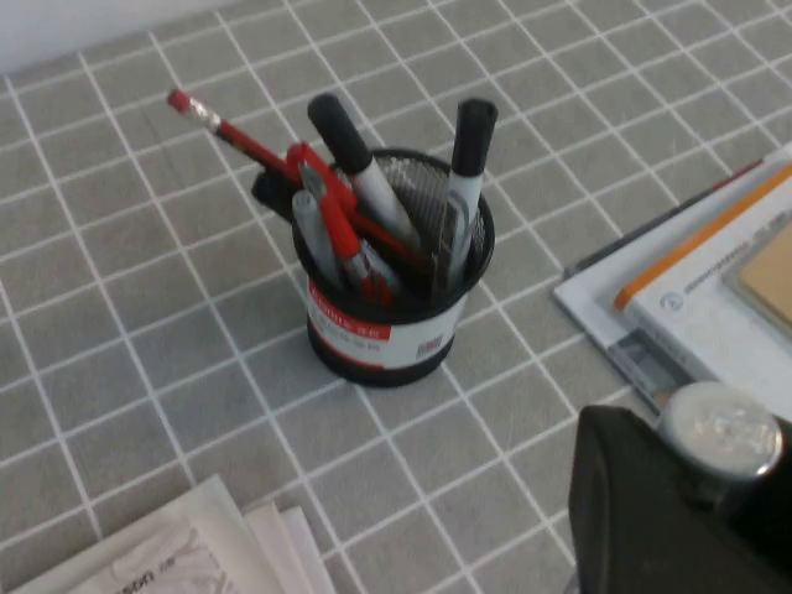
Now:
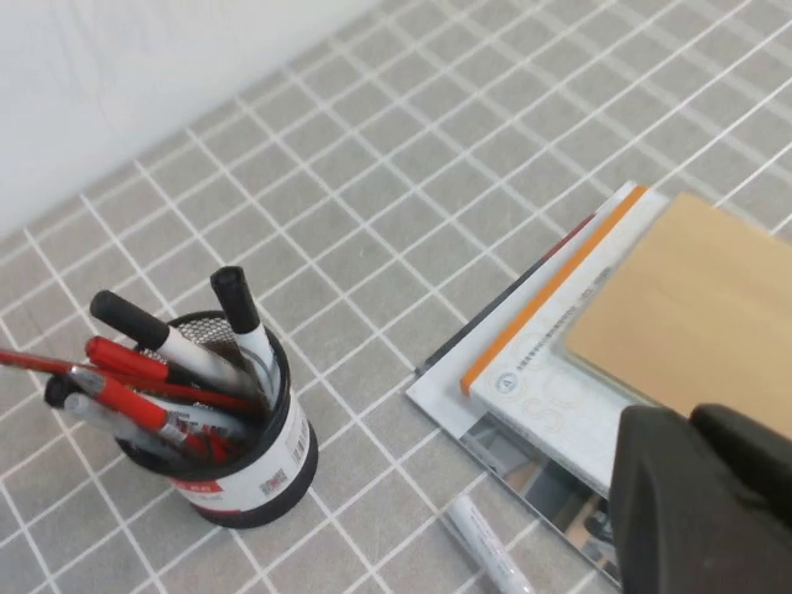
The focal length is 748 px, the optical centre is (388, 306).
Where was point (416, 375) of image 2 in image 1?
[564, 276]
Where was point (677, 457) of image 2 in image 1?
on the gripper
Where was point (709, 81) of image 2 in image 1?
out of view
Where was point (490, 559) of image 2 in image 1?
hidden
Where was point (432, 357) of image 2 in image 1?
[583, 261]
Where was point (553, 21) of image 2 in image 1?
out of view
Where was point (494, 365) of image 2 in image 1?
[661, 286]
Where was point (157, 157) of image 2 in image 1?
out of view
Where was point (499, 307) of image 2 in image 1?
[664, 227]
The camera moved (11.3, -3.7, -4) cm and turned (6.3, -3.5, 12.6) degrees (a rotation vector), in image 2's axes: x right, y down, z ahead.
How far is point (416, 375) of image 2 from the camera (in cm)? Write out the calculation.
In image 1: (564, 276)
Lens distortion: small
Without the rotation = (564, 276) rotated by (-6.3, 3.5, -12.6) degrees = (610, 315)
Parallax in x = 610 − 416 = 194 px
Pixels from centre = 610 − 388 = 222 px
Depth = (focal length × move right − pixels from centre × move ahead) / parallax = (748 × 11.3 − 222 × (-4)) / 194 = (8452.4 − (-888)) / 194 = 9340.4 / 194 = 48.1 cm
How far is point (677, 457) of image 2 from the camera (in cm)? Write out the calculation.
In image 1: it moves with the camera, so can't triangulate
Depth ≈ 9.4 cm
